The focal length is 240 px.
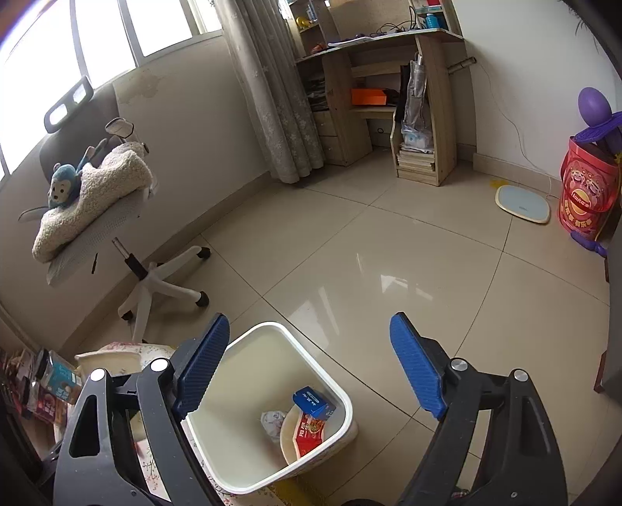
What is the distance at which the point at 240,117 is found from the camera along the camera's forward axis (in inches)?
47.70

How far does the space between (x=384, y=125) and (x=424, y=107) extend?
0.657 m

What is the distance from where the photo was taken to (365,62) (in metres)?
1.036

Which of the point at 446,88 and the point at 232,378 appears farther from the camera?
the point at 446,88

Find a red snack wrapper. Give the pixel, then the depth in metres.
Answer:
(309, 432), 0.360 metres

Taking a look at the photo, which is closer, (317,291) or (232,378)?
(232,378)

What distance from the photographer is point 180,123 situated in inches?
39.73

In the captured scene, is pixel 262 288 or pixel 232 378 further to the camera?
pixel 262 288

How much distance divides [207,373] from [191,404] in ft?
0.058

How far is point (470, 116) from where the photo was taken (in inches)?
33.72

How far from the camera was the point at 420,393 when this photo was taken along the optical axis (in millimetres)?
71

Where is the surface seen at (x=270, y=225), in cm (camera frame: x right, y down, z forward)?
(-19.2, -13.6, 111.7)

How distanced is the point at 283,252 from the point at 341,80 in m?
1.039

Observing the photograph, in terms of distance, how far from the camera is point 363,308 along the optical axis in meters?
0.652

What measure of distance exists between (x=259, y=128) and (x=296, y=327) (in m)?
1.035

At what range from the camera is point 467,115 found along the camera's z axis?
86.1 centimetres

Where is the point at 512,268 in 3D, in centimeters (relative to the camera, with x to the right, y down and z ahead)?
(62.0, 4.4, 54.6)

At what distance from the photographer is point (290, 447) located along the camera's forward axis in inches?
13.43
